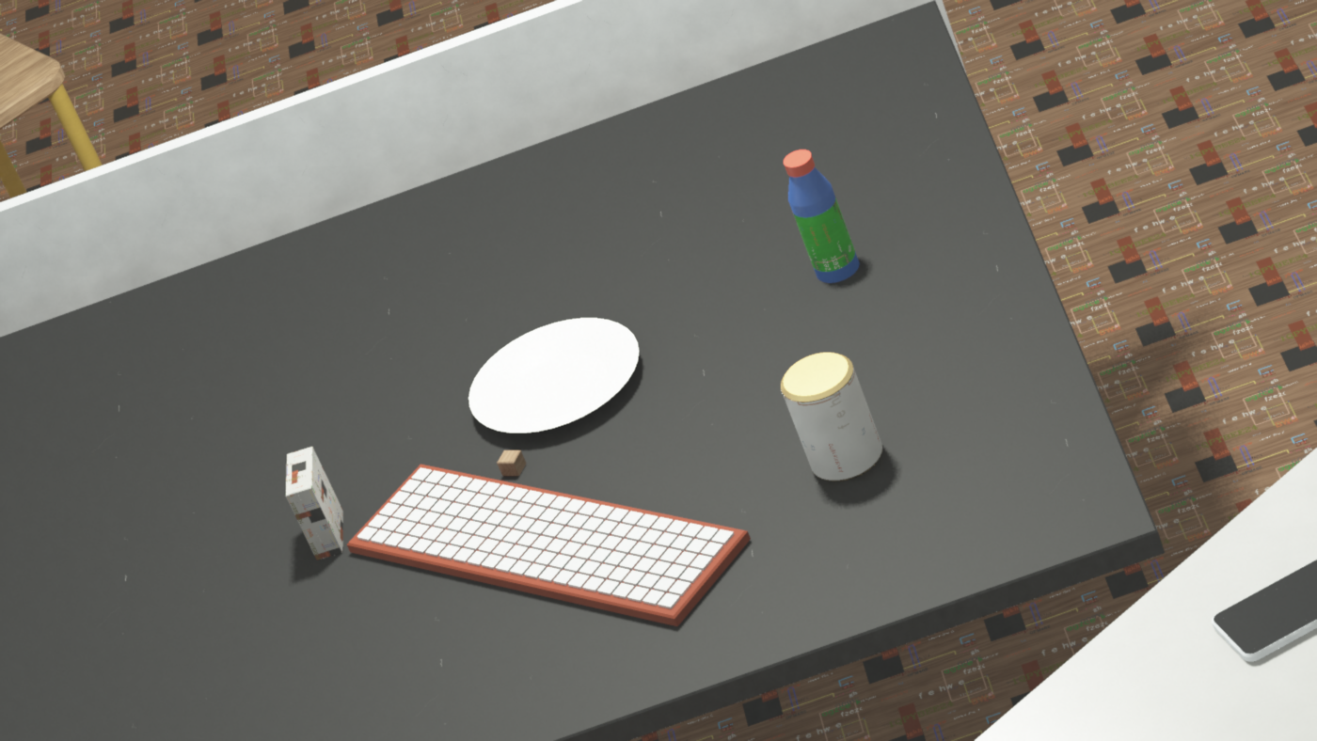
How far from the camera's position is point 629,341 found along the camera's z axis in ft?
13.579

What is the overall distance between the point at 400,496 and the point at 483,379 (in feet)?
0.623

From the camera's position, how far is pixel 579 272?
431.1 centimetres

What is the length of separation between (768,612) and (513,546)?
317mm

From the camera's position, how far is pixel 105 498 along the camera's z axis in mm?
4257

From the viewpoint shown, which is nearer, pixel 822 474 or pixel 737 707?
pixel 822 474

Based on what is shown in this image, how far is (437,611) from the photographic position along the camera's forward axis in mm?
3905

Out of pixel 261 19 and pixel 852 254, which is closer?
pixel 852 254

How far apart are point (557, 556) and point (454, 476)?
0.212 metres

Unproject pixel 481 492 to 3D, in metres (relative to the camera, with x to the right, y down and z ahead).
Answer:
(-0.182, 0.125, 4.013)

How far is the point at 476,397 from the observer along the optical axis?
4.150 meters

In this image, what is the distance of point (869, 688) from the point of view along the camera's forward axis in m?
4.825

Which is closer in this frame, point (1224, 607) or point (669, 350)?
point (1224, 607)

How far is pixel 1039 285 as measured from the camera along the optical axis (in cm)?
401.5

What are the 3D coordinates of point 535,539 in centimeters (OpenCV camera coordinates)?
(-12.3, 16.9, 392.0)

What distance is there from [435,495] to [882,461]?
19.03 inches

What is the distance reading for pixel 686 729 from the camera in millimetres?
4876

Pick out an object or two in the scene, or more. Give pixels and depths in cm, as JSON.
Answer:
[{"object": "can", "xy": [832, 417], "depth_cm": 381.0}, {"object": "box", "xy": [314, 503], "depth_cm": 399.8}]
